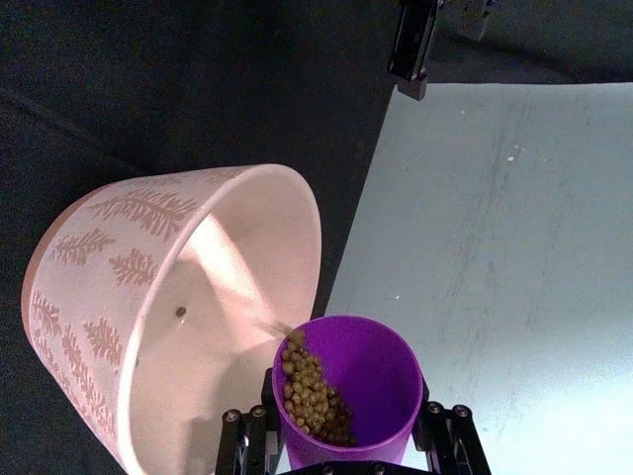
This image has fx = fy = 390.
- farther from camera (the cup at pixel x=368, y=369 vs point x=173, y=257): the cup at pixel x=368, y=369
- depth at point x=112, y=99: 0.16 metres
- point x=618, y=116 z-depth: 0.71 metres
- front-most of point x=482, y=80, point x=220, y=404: point x=220, y=404
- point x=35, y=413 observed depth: 0.17 metres
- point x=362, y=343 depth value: 0.16 metres
